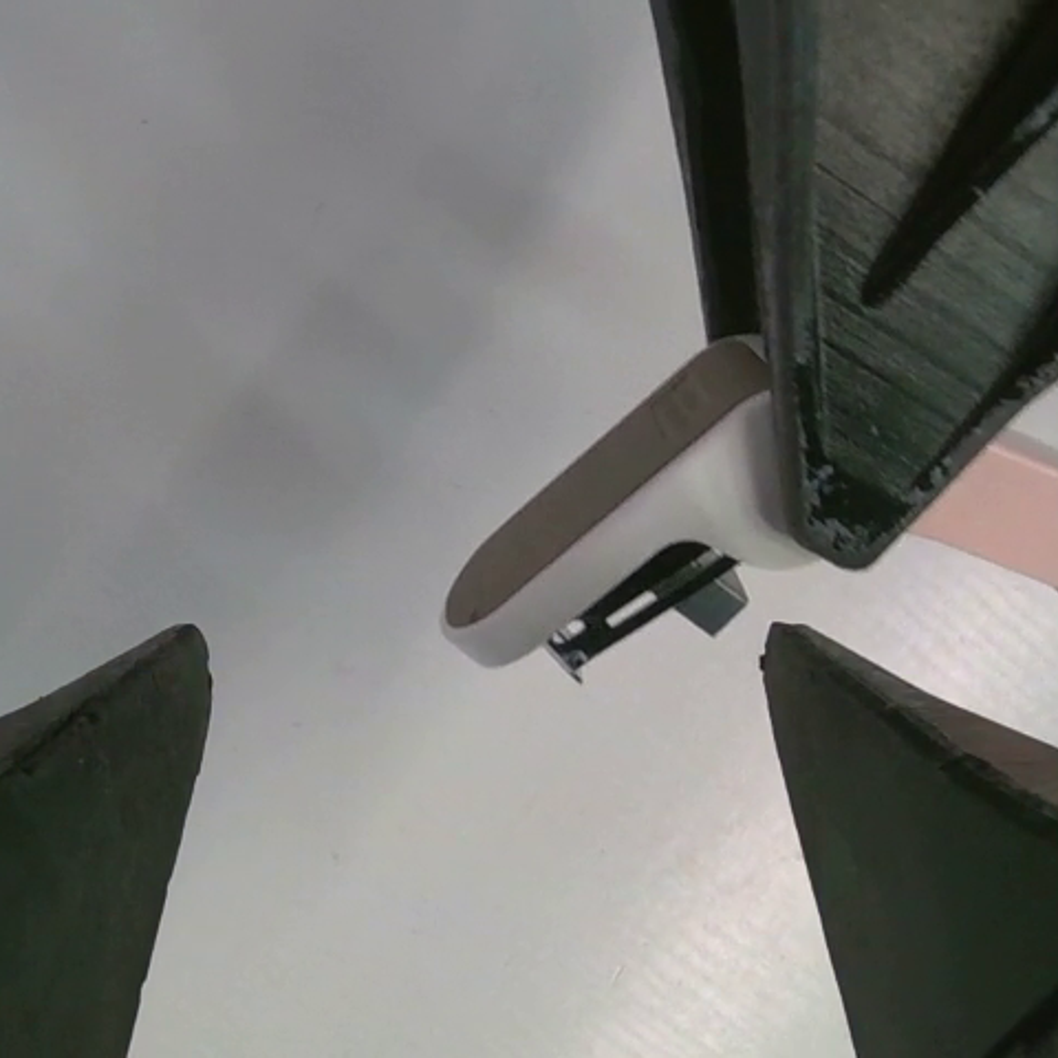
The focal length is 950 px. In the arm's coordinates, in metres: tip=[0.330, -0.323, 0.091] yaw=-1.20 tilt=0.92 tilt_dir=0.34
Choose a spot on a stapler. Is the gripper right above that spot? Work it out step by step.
Stapler: pixel (624, 545)
Spot straight below the gripper: (485, 647)
Error right in the image ≈ 0.018 m
Error up in the image ≈ 0.016 m
Image right, in the arm's axes = (cos(yaw), sin(yaw)) = (cos(-1.20), sin(-1.20)) = (0.362, -0.932)
Image up, in the arm's axes = (-sin(yaw), cos(yaw)) = (0.932, 0.362)
Move = error right * image right + error up * image up = 0.018 * (0.362, -0.932) + 0.016 * (0.932, 0.362) = (0.021, -0.011) m
Goal = tip + move = (0.330, -0.323) + (0.021, -0.011) = (0.351, -0.334) m
Length of the move = sqrt(0.021^2 + (-0.011)^2) = 0.024 m
Lined up (within 0.02 m)? 0.024 >= 0.02, so no
